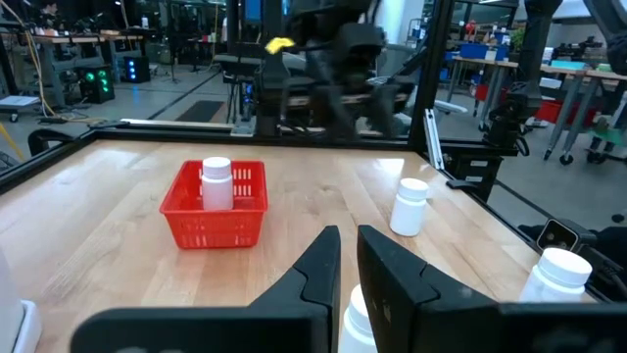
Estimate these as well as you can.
> To carry the round white cap seen at x=566, y=269 over to the bottle seen at x=408, y=212, should the arm head toward the right side of the frame?
No
> Would the test x < width / 2 evaluate to true for the bottle seen at x=408, y=212?
No
> Looking from the bottom of the picture upward, is the round white cap seen at x=566, y=269 seen earlier than the bottle seen at x=408, y=212?
Yes
> Suppose the round white cap seen at x=566, y=269 were placed in the bottle seen at x=408, y=212's spot. Would it appear larger in the camera image than it does now?
No
> Would the round white cap seen at x=566, y=269 need a longer hook than the bottle seen at x=408, y=212 to pull it in to the camera?
No
> Should someone push the round white cap seen at x=566, y=269 leftward, as the camera sees it, to bring it within the gripper's reach?
Yes
